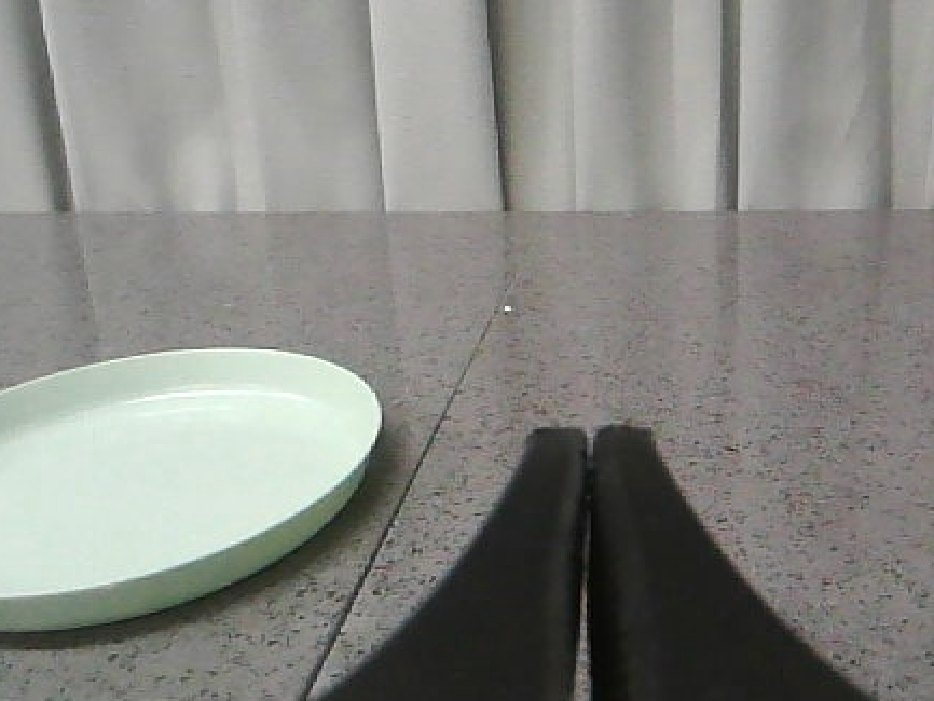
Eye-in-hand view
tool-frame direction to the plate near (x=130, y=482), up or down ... down
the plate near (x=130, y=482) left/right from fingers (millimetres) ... 173 to the left
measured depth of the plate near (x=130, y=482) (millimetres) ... 409
